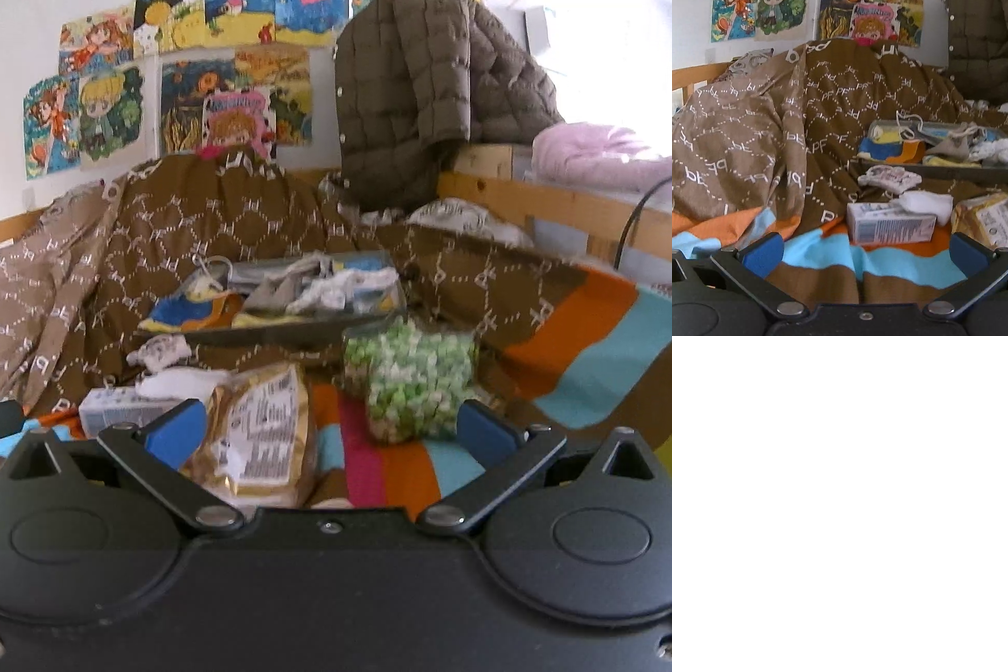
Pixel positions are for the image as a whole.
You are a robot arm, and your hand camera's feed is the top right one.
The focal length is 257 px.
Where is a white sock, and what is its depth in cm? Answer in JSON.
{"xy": [926, 203], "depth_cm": 33.0}
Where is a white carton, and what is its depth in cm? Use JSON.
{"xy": [891, 227], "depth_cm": 32.0}
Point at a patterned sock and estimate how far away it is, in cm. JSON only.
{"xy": [889, 176], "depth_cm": 41.8}
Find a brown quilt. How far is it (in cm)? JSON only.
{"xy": [829, 100], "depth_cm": 63.3}
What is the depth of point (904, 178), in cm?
39.7
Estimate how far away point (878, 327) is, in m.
0.05
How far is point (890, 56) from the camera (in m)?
0.80
